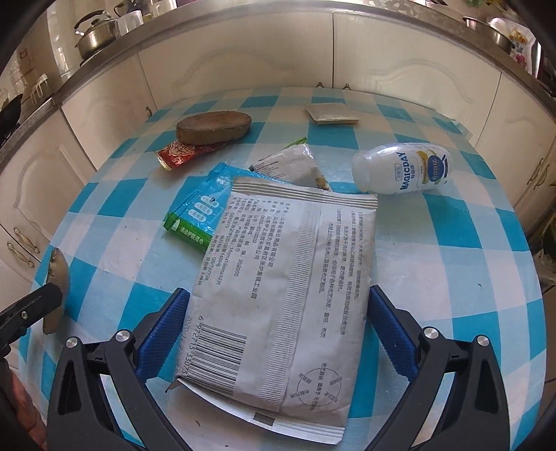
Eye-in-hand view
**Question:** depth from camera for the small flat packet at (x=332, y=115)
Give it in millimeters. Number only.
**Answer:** 241

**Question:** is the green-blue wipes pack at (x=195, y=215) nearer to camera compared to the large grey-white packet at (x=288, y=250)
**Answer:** no

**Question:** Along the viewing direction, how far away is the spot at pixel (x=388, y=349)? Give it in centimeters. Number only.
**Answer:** 7.6

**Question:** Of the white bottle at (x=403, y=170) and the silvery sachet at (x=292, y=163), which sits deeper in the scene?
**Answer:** silvery sachet

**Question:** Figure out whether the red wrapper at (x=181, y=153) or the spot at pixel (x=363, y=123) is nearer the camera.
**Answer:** red wrapper at (x=181, y=153)

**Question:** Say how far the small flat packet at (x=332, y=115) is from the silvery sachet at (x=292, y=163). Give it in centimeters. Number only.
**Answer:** 13.9

